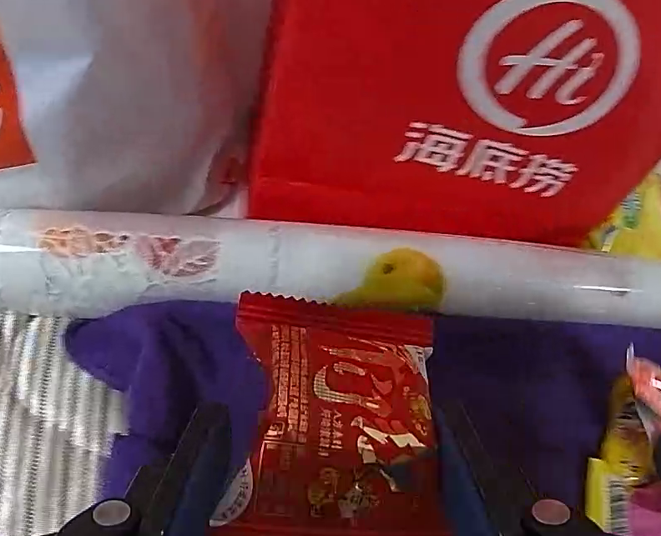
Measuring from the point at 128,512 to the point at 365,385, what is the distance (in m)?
0.06

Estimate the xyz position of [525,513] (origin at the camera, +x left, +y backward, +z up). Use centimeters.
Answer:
(-3.3, -7.6, -4.2)

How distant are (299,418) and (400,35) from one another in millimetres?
153

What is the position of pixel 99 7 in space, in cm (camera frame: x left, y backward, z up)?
(7.6, -14.1, 8.6)

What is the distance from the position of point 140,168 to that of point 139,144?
14mm

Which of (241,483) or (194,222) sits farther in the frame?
(194,222)

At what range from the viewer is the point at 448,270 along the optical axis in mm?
236

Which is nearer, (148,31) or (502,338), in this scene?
(148,31)

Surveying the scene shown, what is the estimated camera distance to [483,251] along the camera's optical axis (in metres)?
0.25

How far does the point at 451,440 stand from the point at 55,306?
0.606ft

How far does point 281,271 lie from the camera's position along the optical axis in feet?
0.71

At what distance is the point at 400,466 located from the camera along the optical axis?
0.340 ft

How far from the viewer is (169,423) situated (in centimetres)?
18.8

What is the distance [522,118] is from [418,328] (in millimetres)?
142

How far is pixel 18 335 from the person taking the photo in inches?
8.77

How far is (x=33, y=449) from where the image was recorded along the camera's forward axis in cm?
19.4

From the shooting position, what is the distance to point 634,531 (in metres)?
0.20

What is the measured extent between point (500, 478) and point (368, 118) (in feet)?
0.57

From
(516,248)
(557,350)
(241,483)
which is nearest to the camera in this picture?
(241,483)

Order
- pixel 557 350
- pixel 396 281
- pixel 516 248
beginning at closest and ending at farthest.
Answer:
pixel 396 281
pixel 516 248
pixel 557 350

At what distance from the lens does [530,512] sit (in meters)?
0.08

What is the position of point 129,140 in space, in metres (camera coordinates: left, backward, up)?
(0.085, -0.201, 0.054)

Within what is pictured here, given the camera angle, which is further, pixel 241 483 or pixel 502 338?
pixel 502 338
